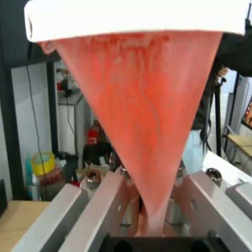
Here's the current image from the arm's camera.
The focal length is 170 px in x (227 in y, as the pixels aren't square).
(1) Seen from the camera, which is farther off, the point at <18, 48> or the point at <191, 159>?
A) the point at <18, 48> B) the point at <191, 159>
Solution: B
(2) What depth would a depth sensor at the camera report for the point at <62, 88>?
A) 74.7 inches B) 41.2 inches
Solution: A
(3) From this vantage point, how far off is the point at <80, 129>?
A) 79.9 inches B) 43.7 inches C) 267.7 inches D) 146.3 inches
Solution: A
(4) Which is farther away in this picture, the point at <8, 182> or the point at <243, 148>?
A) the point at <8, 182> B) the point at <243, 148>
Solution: B
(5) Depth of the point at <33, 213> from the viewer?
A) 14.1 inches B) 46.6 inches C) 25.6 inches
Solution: C
